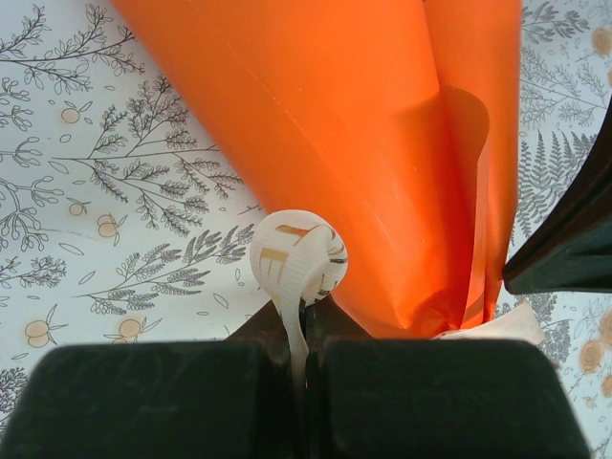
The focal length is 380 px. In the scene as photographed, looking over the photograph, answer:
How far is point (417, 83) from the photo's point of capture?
0.177m

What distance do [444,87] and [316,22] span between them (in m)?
0.072

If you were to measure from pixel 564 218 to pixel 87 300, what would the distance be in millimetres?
270

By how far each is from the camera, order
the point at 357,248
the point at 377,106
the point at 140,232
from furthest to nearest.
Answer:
the point at 140,232 → the point at 357,248 → the point at 377,106

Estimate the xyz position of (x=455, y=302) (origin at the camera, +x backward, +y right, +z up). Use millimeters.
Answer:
(-214, 88, -42)

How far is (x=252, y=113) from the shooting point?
0.584 feet

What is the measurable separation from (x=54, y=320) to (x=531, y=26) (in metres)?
0.444

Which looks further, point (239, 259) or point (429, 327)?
point (239, 259)

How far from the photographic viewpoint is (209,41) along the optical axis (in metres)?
0.169

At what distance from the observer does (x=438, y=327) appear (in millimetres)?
213

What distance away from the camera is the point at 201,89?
0.187 metres

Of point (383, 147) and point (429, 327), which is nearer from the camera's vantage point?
point (383, 147)

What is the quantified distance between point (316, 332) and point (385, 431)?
57 millimetres

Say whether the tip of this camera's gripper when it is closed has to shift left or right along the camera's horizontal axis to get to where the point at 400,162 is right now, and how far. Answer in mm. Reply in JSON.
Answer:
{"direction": "right", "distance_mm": 47}

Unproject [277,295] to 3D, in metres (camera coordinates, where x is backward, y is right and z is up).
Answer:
(-0.101, -0.007, -0.018)

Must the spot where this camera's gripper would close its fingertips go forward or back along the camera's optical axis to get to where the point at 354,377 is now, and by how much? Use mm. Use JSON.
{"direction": "back", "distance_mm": 117}

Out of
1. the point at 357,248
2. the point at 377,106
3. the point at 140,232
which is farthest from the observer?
the point at 140,232

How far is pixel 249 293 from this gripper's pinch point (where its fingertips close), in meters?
0.107

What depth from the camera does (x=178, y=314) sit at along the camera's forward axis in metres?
0.233

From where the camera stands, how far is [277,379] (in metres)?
0.044

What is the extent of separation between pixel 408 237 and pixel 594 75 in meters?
0.327

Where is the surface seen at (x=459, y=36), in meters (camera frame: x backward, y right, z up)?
(-0.186, 0.079, 0.097)

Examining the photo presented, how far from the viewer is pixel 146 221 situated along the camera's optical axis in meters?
0.229

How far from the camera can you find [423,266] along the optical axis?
0.674 feet

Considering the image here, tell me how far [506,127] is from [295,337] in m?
0.176

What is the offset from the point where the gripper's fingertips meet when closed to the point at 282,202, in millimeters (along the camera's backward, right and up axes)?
(-49, -12, 34)

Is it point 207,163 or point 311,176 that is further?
point 207,163
